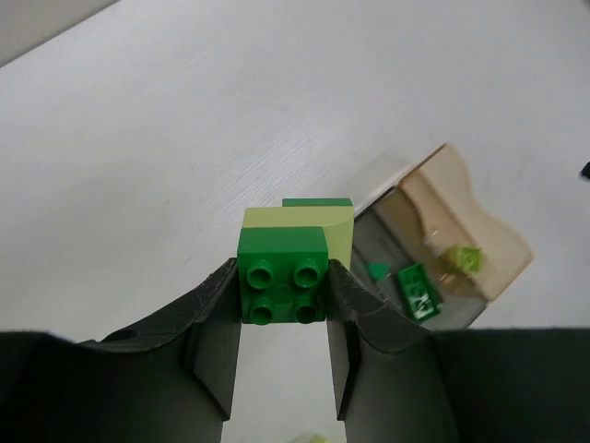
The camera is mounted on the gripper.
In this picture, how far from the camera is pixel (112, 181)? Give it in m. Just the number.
0.371
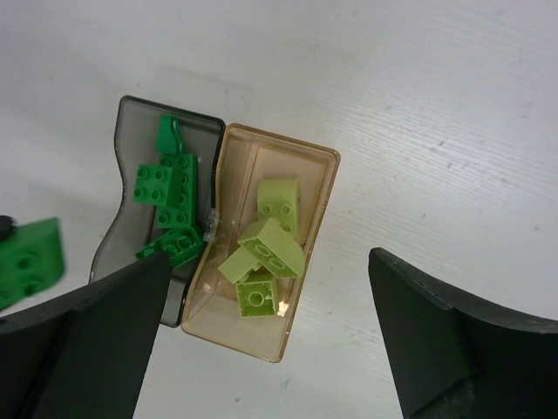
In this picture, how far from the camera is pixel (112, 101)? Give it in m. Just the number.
0.311
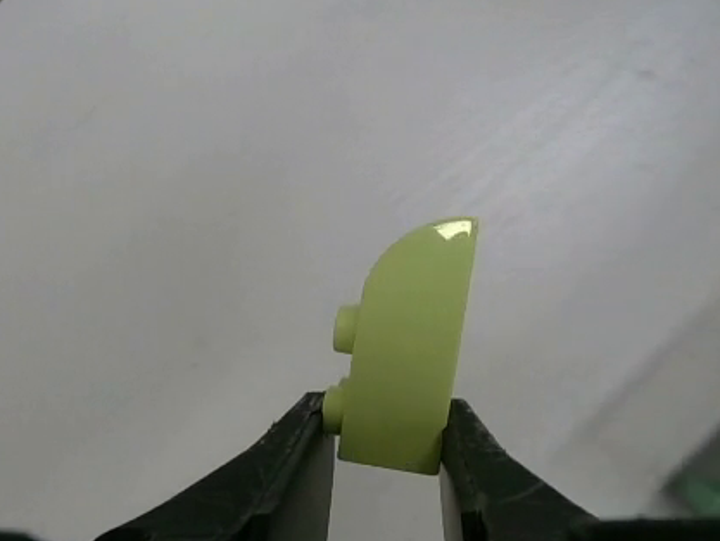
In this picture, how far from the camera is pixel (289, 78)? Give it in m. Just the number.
0.301
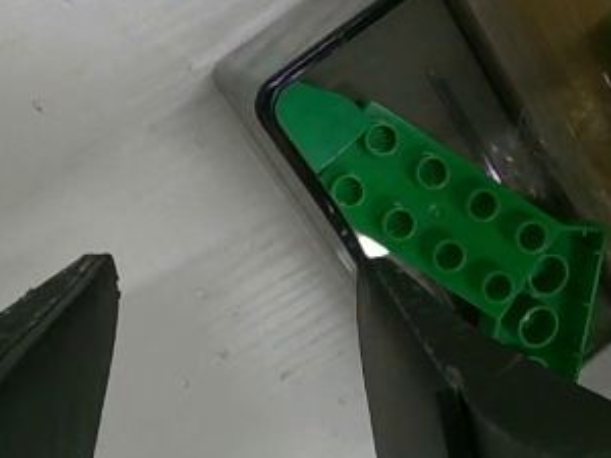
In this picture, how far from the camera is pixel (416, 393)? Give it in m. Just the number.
0.092
